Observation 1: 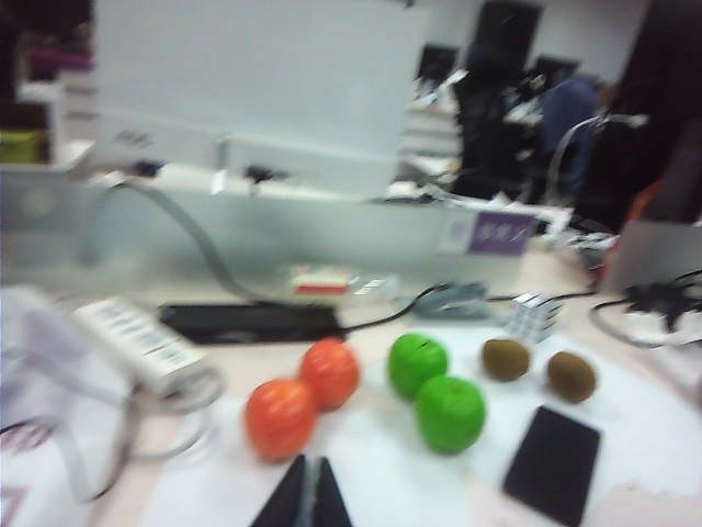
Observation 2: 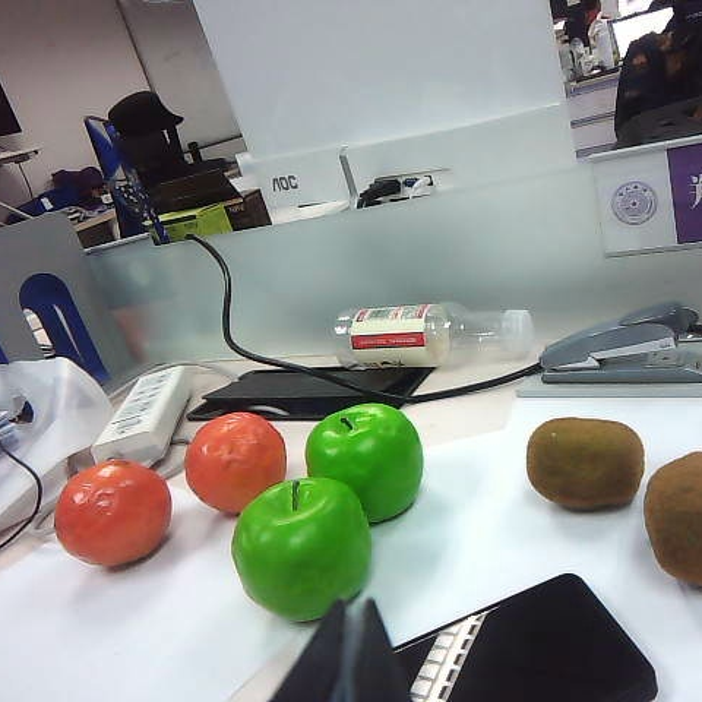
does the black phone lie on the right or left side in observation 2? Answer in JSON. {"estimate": "right"}
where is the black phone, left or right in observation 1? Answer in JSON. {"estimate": "right"}
